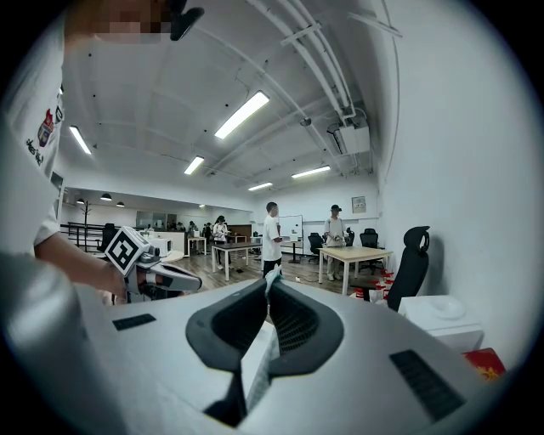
What's the camera's distance to the surface at (299,145)? Round it. Answer in a sentence. The picture puts the surface at (299,145) at a depth of 3.3 meters.
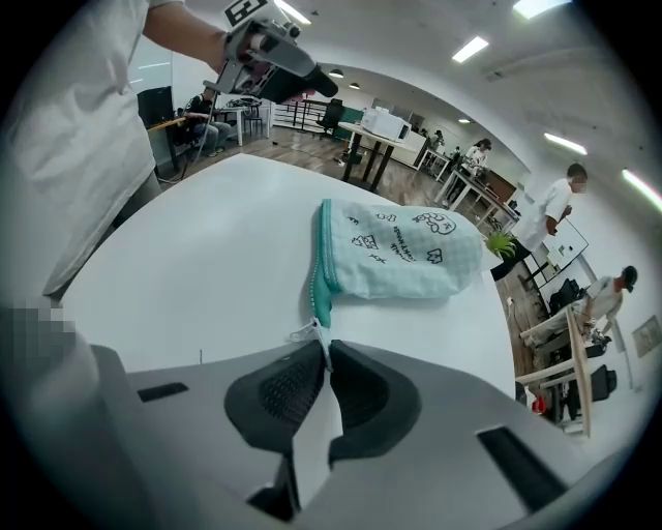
What's the camera's distance to the surface at (308,195)? Round it. Answer in a sentence. The picture puts the surface at (308,195) at a depth of 0.2 meters.
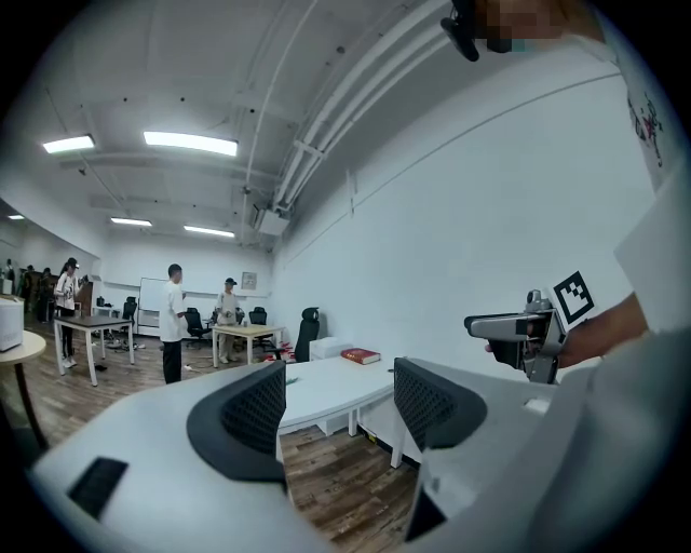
What's the camera's distance to the surface at (407,278)? Round it. Answer in a sentence. The picture puts the surface at (407,278) at a depth of 1.0 meters.
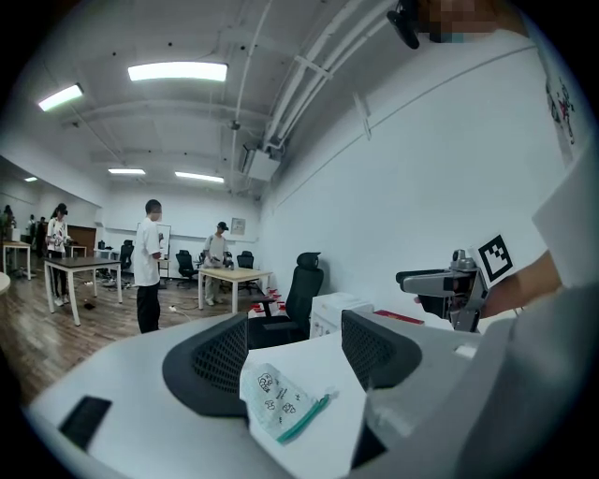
What's the camera's distance to the surface at (273,222)? Round it. Answer in a sentence. The picture puts the surface at (273,222) at a depth of 3.1 meters.
